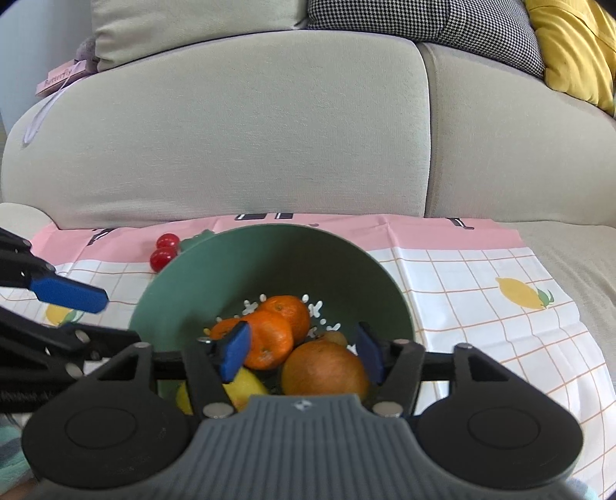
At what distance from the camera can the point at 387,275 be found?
197mm

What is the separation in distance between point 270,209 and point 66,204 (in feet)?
1.401

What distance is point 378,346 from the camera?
101 millimetres

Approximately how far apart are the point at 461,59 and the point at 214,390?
55.2 centimetres

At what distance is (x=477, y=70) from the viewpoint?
0.349 meters

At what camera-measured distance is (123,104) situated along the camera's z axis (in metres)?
0.362

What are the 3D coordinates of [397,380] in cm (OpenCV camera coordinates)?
(2.5, 3.3, 7.1)

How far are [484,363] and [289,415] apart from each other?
0.062 meters

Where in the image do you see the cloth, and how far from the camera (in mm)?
(481, 277), 296 mm

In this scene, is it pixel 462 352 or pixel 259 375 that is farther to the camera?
pixel 259 375

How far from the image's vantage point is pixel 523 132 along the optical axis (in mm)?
370

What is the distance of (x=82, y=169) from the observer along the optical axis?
1.299 feet

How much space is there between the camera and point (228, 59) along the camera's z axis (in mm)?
352

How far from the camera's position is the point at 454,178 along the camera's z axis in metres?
0.412

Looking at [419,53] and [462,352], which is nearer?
[462,352]

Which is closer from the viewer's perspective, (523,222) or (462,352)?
(462,352)

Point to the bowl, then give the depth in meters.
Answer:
(238, 265), 0.255 meters

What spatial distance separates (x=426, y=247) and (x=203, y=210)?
0.330 meters

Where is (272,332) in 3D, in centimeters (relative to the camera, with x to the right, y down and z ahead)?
(-2.2, 5.1, 19.4)
